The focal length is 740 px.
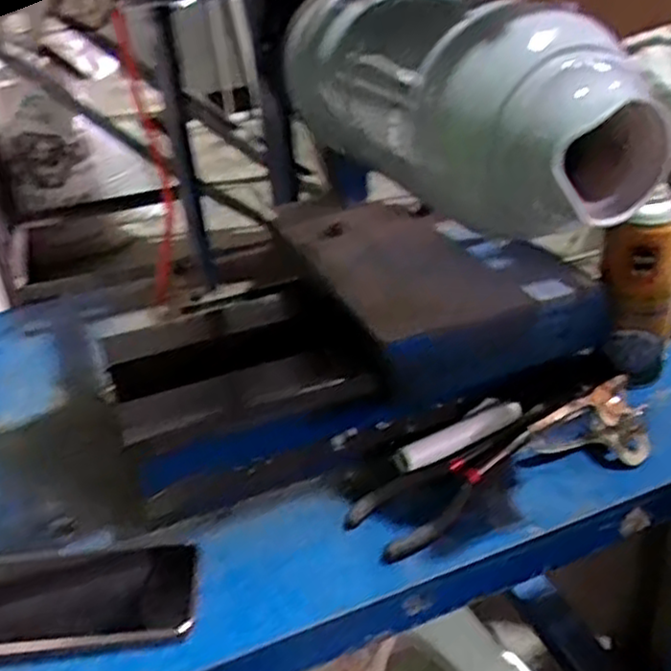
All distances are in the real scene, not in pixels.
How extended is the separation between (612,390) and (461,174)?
0.830ft

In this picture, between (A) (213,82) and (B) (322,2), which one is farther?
(A) (213,82)

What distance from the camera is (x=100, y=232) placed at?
261.4cm

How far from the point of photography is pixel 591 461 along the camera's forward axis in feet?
1.894

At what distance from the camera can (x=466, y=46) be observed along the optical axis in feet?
1.421

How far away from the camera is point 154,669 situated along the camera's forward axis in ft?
1.502

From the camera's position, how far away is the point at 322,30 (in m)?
0.601

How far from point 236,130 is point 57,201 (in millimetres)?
809

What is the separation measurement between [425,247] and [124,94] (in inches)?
58.22

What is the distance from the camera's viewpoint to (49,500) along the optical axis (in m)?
0.588

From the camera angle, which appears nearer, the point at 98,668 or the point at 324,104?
the point at 98,668

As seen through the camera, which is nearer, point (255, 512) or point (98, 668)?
point (98, 668)

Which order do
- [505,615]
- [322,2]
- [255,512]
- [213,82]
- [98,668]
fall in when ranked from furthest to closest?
[213,82]
[505,615]
[322,2]
[255,512]
[98,668]

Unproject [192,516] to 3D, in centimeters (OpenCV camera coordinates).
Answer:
(-10.7, 13.6, 55.8)

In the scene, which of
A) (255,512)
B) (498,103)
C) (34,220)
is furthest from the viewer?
(34,220)

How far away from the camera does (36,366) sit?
0.769 meters

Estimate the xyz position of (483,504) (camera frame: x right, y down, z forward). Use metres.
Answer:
(0.111, 0.126, 0.551)

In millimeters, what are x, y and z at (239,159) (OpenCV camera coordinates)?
(-252, -460, 1946)

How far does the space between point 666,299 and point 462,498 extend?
9.52 inches

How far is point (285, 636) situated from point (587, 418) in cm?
28.0

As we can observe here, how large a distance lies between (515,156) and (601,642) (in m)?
0.795

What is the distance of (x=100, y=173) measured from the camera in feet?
7.778

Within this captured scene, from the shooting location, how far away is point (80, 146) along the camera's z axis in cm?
230.6
